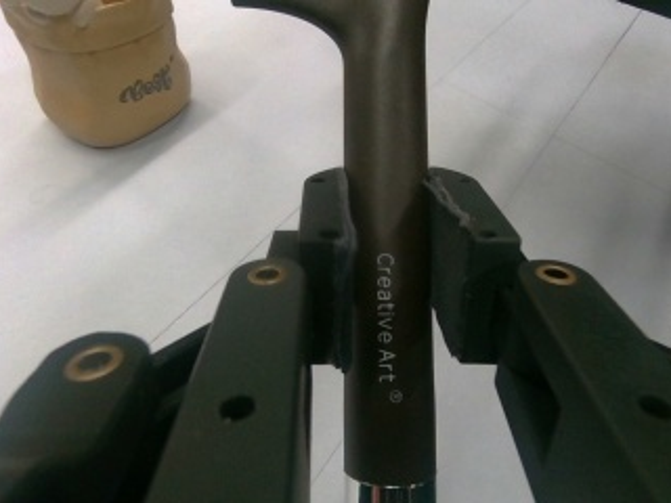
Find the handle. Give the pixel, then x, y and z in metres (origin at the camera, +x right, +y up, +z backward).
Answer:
(388, 242), at (0.011, 0.002, -0.092)

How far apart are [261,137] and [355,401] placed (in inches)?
8.90

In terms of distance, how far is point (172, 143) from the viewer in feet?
0.91

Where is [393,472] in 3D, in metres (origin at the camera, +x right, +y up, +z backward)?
(0.011, -0.042, -0.086)

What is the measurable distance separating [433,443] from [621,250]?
223 mm

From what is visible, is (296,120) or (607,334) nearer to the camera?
(607,334)

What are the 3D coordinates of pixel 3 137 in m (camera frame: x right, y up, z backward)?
(-0.193, 0.066, -0.272)

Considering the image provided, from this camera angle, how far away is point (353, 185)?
0.320 feet

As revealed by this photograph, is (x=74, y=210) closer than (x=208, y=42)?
Yes

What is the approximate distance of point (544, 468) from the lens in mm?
67

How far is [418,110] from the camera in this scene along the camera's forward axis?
93 mm

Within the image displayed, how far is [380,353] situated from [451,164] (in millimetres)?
219

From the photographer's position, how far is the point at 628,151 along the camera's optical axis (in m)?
0.31

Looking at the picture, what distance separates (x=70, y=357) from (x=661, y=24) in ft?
1.81

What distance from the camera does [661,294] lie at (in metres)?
0.24

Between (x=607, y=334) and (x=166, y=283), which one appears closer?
(x=607, y=334)

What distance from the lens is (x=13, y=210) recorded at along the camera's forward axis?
242mm

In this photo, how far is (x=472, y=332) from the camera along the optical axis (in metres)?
0.09
